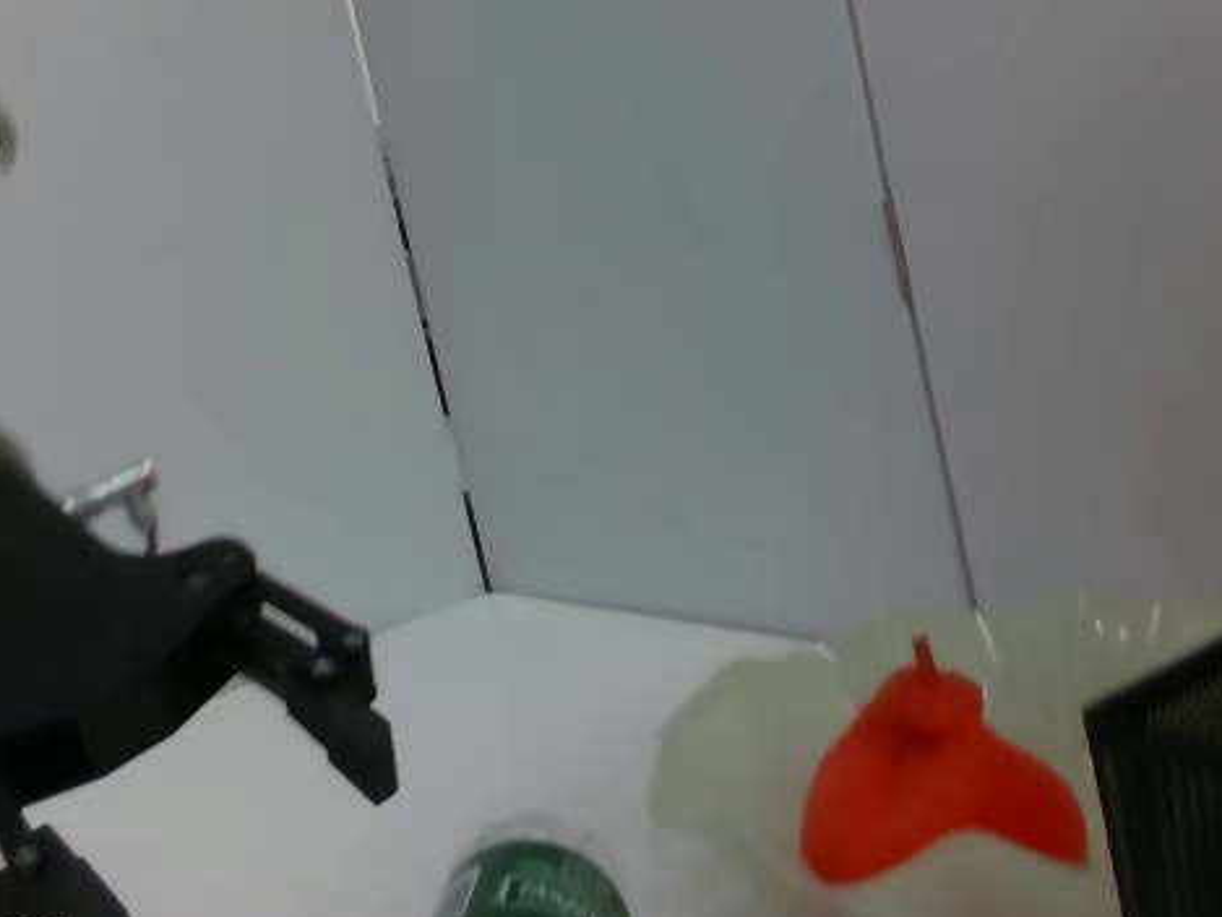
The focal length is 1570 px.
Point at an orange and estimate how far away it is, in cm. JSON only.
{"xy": [939, 782], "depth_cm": 46.5}
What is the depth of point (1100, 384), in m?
0.609
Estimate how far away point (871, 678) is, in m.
0.587
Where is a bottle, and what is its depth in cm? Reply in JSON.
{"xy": [538, 900], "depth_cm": 43.1}
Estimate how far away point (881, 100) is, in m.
0.664
